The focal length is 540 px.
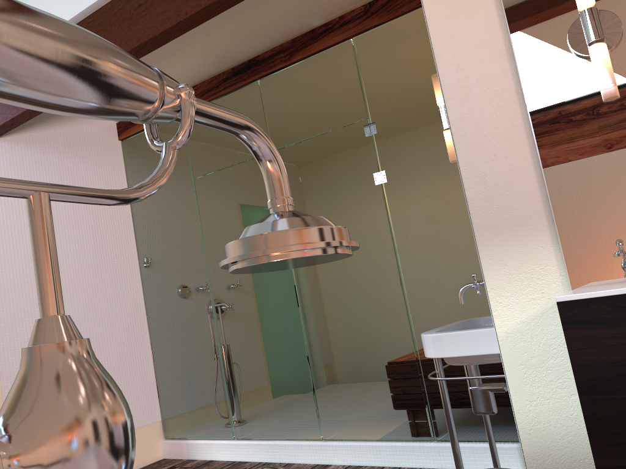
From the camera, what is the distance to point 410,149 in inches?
113

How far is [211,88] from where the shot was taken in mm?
3626

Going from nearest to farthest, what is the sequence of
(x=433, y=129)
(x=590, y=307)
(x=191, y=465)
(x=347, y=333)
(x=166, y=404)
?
1. (x=590, y=307)
2. (x=433, y=129)
3. (x=347, y=333)
4. (x=191, y=465)
5. (x=166, y=404)

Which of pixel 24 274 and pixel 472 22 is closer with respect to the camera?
pixel 472 22

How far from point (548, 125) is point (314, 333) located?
6.48 ft

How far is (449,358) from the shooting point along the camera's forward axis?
75.5 inches

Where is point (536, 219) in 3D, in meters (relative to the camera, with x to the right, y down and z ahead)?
(0.64, -0.10, 1.54)

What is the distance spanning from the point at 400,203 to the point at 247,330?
4.25 ft

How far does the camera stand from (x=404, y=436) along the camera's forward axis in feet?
9.55

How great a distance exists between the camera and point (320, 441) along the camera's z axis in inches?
126

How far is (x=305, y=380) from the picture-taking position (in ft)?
10.6

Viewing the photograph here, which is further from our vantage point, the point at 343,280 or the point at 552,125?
the point at 343,280

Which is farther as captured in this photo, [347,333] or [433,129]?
[347,333]

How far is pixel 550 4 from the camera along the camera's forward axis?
1.53 metres

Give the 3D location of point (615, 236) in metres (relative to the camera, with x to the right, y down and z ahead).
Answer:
(0.79, -0.05, 1.42)

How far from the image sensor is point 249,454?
136 inches

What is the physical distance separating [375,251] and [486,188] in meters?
1.37

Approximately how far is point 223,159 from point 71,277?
4.13 feet

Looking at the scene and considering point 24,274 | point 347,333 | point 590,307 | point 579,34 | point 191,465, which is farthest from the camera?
point 191,465

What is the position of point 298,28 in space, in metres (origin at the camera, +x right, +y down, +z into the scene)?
(-0.09, -1.35, 3.21)

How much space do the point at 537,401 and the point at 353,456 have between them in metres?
1.71

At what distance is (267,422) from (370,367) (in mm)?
842

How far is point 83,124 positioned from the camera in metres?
3.90
